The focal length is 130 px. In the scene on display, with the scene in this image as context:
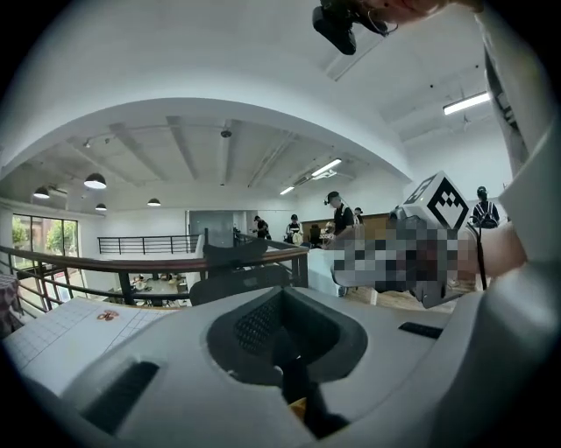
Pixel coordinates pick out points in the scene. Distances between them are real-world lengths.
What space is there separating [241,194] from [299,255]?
6103mm

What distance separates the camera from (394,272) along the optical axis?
0.121 m

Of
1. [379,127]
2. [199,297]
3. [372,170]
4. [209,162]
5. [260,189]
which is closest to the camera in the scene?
[199,297]

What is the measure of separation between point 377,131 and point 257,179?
15.832 feet

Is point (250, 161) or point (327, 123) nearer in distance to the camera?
point (327, 123)

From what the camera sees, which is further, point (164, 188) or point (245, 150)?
point (164, 188)

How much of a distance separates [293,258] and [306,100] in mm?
1624

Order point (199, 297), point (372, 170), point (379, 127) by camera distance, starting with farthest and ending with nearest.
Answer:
point (372, 170) → point (379, 127) → point (199, 297)

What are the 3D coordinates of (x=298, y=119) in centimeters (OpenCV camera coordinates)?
(16.9, -97.1, 106.5)

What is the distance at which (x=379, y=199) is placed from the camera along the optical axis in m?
3.675

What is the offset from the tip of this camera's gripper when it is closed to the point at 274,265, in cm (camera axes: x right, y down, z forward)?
(-4.2, 21.1, 67.7)

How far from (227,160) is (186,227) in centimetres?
367.5

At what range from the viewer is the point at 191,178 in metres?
5.270

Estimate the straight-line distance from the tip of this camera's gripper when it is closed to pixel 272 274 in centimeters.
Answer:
68.0

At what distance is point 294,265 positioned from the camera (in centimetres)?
104.6

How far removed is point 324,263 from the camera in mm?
1441

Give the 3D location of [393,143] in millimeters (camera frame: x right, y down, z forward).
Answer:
(2406, -1680, 2091)

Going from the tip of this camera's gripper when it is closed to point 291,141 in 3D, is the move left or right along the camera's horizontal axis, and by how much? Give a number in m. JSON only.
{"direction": "right", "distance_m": 0.285}

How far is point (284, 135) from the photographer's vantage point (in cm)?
297.8

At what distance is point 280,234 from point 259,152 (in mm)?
4436

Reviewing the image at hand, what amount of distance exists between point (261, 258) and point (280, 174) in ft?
17.099

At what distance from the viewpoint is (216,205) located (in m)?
6.052

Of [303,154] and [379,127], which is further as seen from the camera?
[303,154]

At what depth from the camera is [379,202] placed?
3.681m

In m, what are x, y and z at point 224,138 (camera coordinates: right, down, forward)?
(-1.426, -2.153, 2.946)

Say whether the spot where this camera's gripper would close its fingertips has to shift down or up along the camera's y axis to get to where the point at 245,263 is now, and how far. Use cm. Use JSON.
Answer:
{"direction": "down", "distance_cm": 20.9}

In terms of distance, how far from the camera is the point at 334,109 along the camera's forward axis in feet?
4.316
